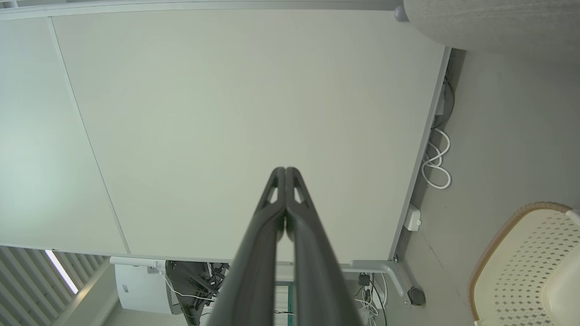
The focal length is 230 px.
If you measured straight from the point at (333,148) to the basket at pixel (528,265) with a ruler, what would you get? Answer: About 0.539 m
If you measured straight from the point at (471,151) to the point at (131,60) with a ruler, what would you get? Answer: About 1.034 m
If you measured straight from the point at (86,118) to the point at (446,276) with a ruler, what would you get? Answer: About 1.318 m
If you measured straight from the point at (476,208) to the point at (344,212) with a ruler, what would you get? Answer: About 0.421 m
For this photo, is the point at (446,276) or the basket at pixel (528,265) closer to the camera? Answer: The basket at pixel (528,265)
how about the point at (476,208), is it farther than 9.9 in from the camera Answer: Yep
